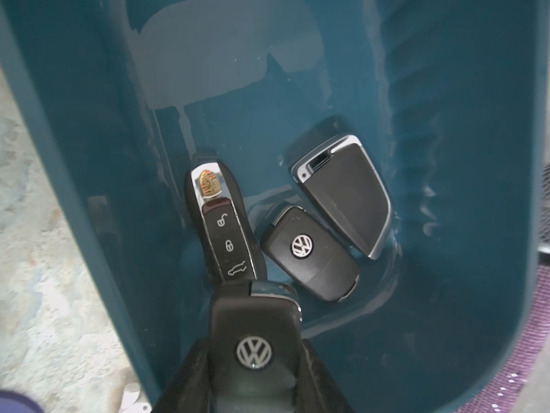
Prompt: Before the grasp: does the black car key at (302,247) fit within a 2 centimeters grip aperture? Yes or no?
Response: no

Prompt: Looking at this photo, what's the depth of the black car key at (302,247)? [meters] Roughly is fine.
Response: 0.13 meters

